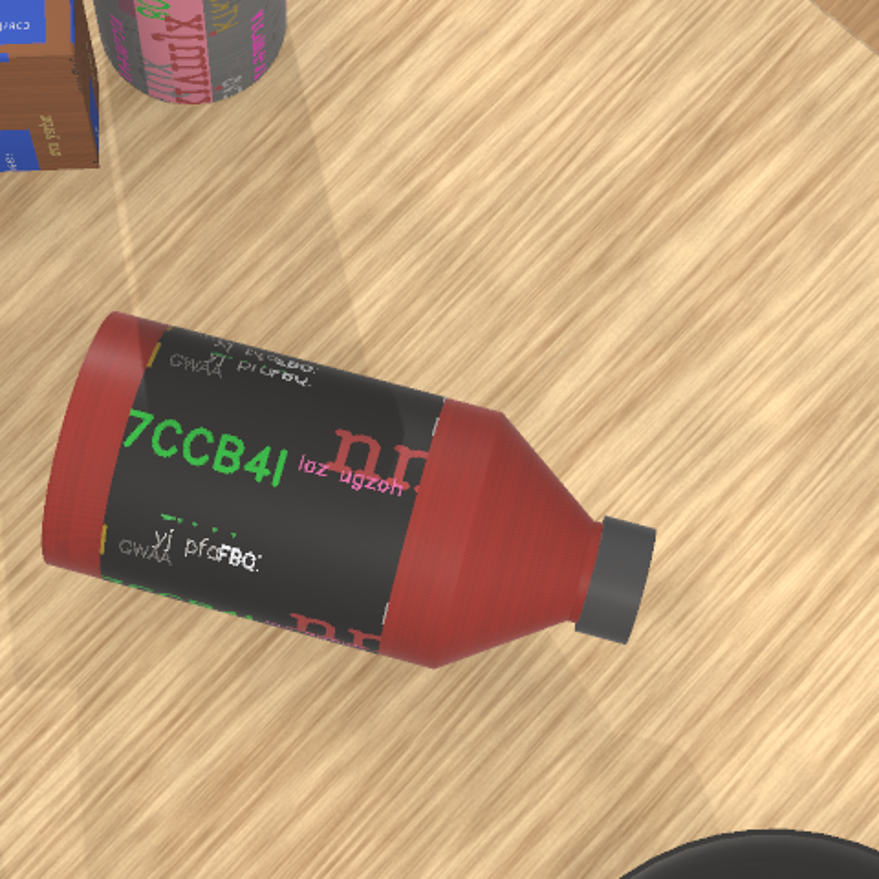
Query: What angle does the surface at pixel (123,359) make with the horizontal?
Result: about 25 deg
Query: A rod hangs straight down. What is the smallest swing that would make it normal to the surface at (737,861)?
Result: about 64 deg
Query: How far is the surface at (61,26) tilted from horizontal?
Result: about 2 deg
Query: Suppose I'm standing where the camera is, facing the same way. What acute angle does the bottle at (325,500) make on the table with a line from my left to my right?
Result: about 15 deg
